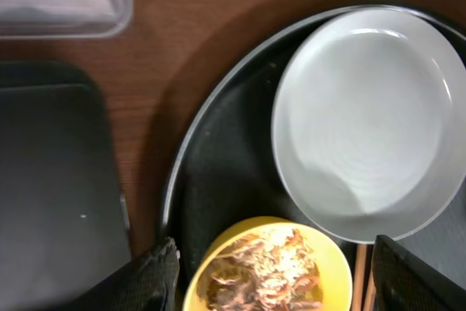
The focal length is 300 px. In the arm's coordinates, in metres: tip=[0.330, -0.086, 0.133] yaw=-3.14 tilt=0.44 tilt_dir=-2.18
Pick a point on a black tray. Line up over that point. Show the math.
Black tray: at (225, 187)
Where the gripper would land: (228, 172)
Error right in the picture ≈ -0.002 m
Error up in the picture ≈ -0.012 m
Picture right, in the arm's axes = (cos(yaw), sin(yaw)) = (cos(-3.14), sin(-3.14)) = (-1.000, -0.002)
Picture up, in the arm's axes = (-sin(yaw), cos(yaw)) = (0.002, -1.000)
Move = error right × picture right + error up × picture up = -0.002 × (-1.000, -0.002) + (-0.012) × (0.002, -1.000) = (0.002, 0.012) m
New position = tip + move = (0.330, -0.086) + (0.002, 0.012) = (0.332, -0.074) m
Distance to move = √(0.002² + 0.012²) = 0.012 m
Lined up before the move (within 0.02 m)? 0.012 < 0.02, so yes
